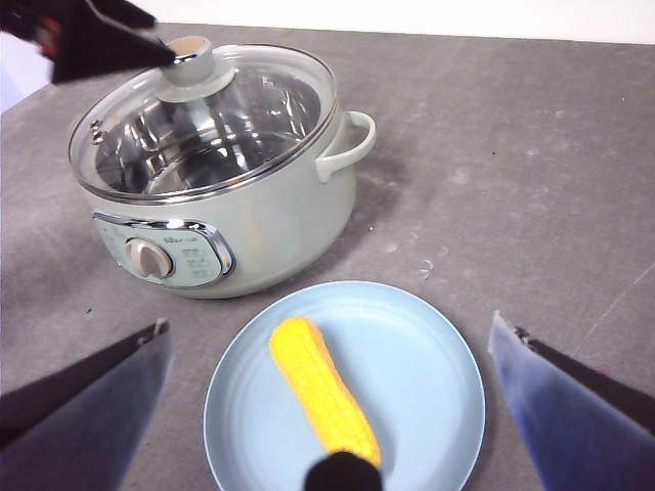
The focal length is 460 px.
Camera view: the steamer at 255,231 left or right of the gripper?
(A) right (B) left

B

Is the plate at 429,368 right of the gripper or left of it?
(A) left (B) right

B

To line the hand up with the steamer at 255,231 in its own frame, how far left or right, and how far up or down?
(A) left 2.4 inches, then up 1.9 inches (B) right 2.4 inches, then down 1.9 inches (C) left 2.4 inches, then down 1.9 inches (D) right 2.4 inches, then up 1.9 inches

C

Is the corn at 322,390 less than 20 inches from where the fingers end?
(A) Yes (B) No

A

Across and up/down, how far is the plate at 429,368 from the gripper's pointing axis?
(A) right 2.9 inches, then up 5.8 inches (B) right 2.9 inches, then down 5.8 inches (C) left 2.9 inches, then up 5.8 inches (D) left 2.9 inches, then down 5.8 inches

B

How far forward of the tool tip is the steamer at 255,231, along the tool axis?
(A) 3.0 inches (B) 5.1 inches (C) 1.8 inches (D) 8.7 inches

D

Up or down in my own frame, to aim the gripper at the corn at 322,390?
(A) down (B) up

A

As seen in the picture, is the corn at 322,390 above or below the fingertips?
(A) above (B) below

B

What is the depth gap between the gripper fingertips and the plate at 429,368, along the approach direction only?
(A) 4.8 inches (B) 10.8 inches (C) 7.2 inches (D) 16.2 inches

C

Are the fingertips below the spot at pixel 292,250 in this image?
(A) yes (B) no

A

